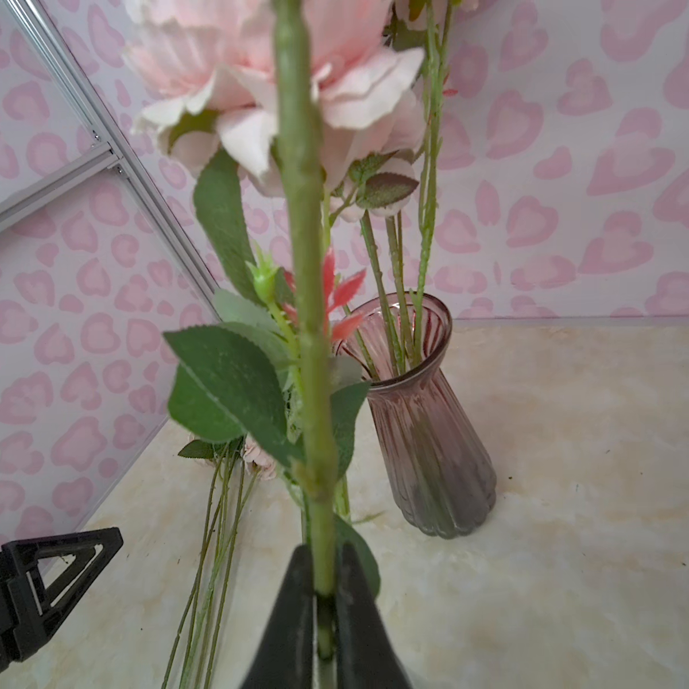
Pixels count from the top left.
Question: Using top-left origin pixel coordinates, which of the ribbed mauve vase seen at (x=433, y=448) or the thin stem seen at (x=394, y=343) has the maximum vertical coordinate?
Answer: the ribbed mauve vase

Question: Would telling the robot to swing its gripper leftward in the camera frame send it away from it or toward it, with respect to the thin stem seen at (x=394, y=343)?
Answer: away from it

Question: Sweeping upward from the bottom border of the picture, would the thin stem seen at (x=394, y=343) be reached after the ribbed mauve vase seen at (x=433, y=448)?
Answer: yes

